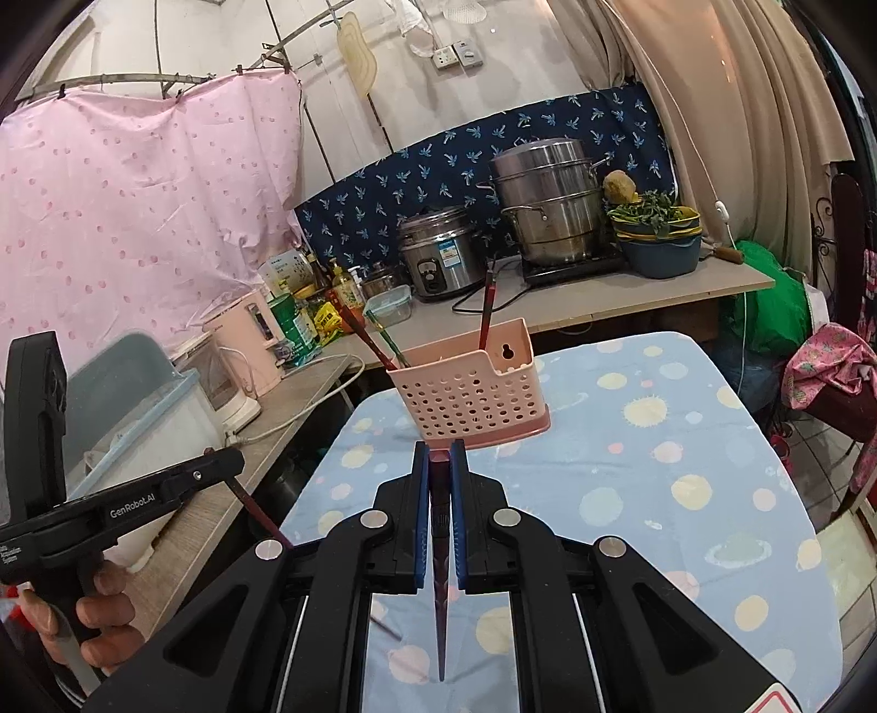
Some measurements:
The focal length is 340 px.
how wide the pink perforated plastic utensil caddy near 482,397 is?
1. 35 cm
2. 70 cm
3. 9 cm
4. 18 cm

4. 18 cm

